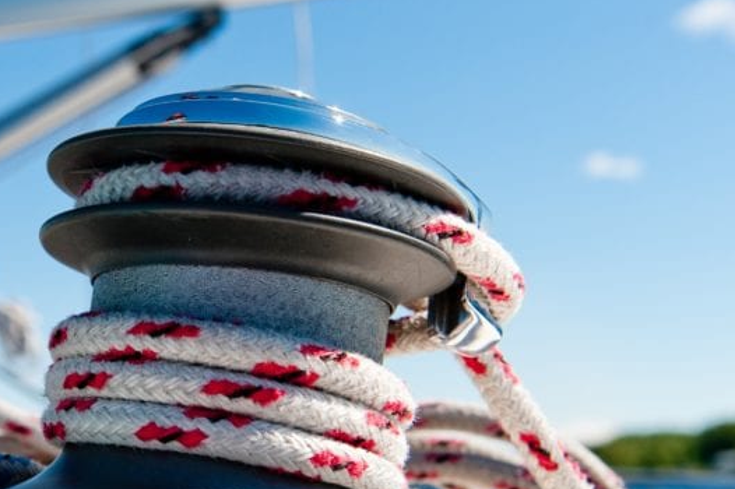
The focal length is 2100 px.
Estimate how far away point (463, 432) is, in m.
0.83
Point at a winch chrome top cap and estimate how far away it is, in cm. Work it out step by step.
Pixel: (259, 143)
Endpoints: (57, 147), (474, 194)
Apparent size = sqrt((474 - 57)^2 + (194 - 147)^2) = 420 px
True size ≈ 11.4 cm
Distance = focal length * true size / apparent size = 2100 * 11.4 / 420 = 57.0 cm
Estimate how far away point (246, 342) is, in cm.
56.9
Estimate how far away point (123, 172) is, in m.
0.58
